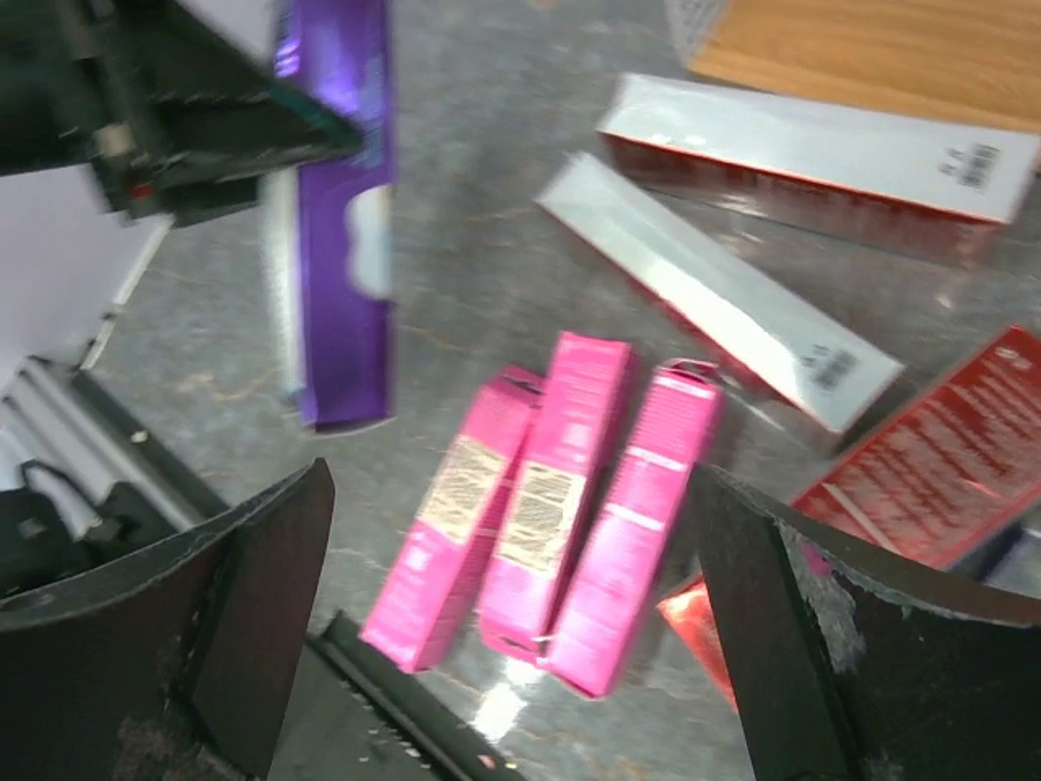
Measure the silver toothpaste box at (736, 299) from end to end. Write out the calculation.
True size ≈ 19.3 cm
Opposite edges: (566, 166), (869, 404)
Size in pixels = √((869 - 566)² + (404 - 166)²) = 385 px
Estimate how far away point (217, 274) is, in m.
0.534
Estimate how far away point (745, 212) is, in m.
0.357
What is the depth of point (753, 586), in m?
0.111
